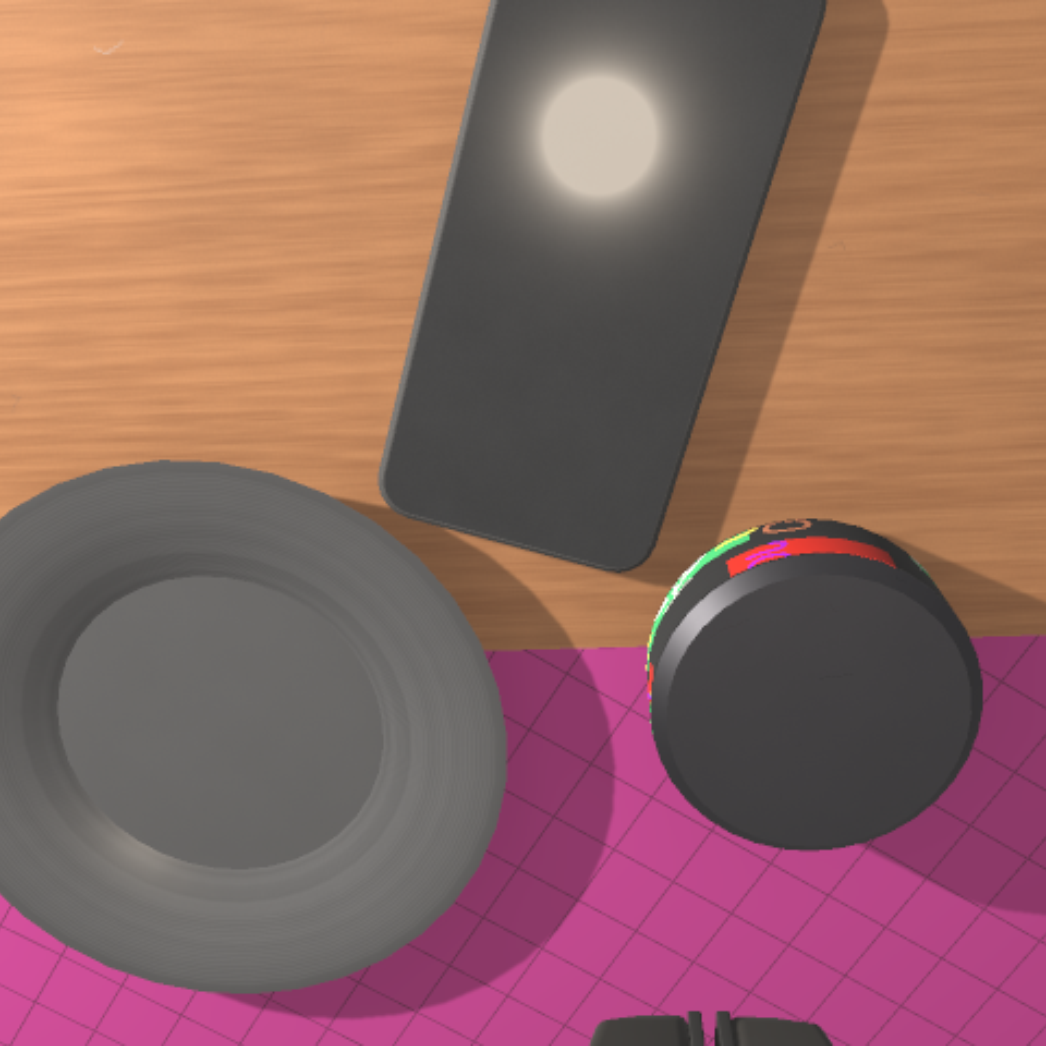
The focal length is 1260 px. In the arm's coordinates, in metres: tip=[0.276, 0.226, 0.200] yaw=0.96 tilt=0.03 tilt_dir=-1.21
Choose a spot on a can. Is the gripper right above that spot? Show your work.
Can: pixel (811, 685)
Where the gripper would land: (633, 364)
Error right in the image: about 0.047 m
Error up in the image: about -0.076 m
Image right, in the arm's axes = (cos(yaw), sin(yaw)) = (cos(0.96), sin(0.96)) = (0.574, 0.819)
Image up, in the arm's axes = (-sin(yaw), cos(yaw)) = (-0.819, 0.574)
Move = error right * image right + error up * image up = 0.047 * (0.574, 0.819) + (-0.076) * (-0.819, 0.574) = (0.089, -0.005) m
New position = tip + move = (0.276, 0.226) + (0.089, -0.005) = (0.365, 0.221) m
Distance to move = sqrt(0.089^2 + (-0.005)^2) = 0.089 m
Lined up (within 0.02 m)? 0.089 >= 0.02, so no
